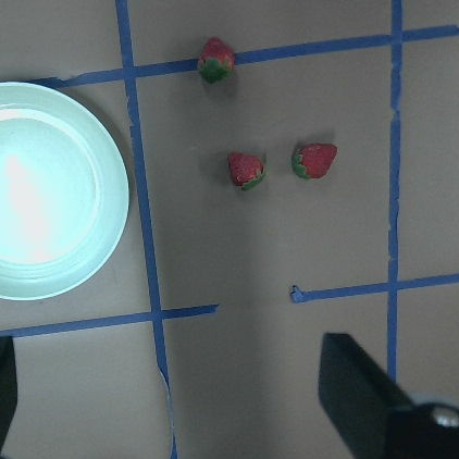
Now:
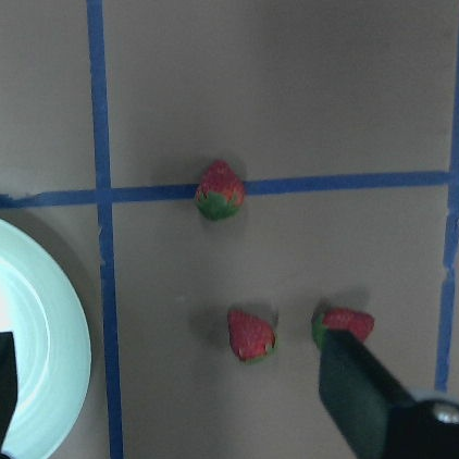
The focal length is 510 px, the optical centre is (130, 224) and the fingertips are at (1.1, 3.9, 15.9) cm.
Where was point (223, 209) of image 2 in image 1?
[218, 70]
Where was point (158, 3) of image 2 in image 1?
out of view
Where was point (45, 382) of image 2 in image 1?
[95, 216]
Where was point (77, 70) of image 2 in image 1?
out of view
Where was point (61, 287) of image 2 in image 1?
[103, 141]
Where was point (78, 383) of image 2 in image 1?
[120, 214]
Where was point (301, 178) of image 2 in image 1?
[278, 48]
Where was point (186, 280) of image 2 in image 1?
[195, 133]
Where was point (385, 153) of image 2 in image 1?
[341, 24]
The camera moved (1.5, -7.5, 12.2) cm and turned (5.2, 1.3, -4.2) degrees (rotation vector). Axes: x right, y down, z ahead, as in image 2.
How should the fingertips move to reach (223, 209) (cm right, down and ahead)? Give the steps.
Same point in image 1: (218, 70)
Lens distortion: small
Without the rotation = (218, 70) rotated by (-5.2, -1.3, 4.2) degrees = (213, 126)
Disparity in y = 126 - 209 = -83 px
Pixels from centre = 126 - 224 = -98 px
Depth = (focal length * move down - pixels from centre * move ahead) / disparity = (510 * (-7.5) - (-98) * 12.2) / (-83) = (-3825 - (-1195.6)) / (-83) = -2629.4 / (-83) = 31.7 cm
Right of the camera = (x - centre x) * depth / focal length = (223 - 130) * 31.7 / 510 = 5.8 cm
Down from the camera = (y - centre y) * depth / focal length = (209 - 224) * 31.7 / 510 = -0.9 cm
From the fingertips = (right, down, depth) - fingertips = (5.8, -0.9, 31.7) - (1.1, 3.9, 15.9) = (4.7, -4.8, 15.8) cm
Between the fingers? no
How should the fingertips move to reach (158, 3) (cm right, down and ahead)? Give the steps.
Same point in image 1: out of view, so can't triangulate
Depth: about 31.7 cm
Right of the camera = (x - centre x) * depth / focal length = (158 - 130) * 31.7 / 510 = 1.7 cm
Down from the camera = (y - centre y) * depth / focal length = (3 - 224) * 31.7 / 510 = -13.7 cm
From the fingertips = (right, down, depth) - fingertips = (1.7, -13.7, 31.7) - (1.1, 3.9, 15.9) = (0.6, -17.6, 15.8) cm
Between the fingers? no
